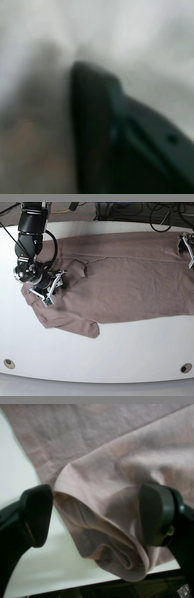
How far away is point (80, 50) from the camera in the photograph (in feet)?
0.388

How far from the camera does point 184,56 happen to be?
0.426 feet

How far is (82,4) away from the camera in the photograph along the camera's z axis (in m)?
0.123

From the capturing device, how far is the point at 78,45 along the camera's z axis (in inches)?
4.64
